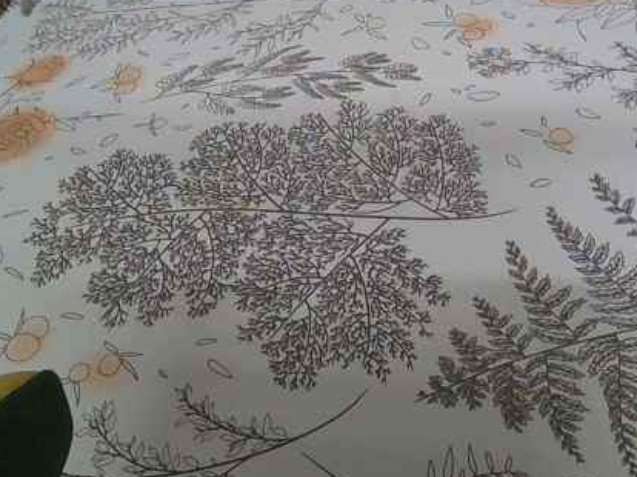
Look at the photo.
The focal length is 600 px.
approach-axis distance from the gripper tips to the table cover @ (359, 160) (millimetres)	121
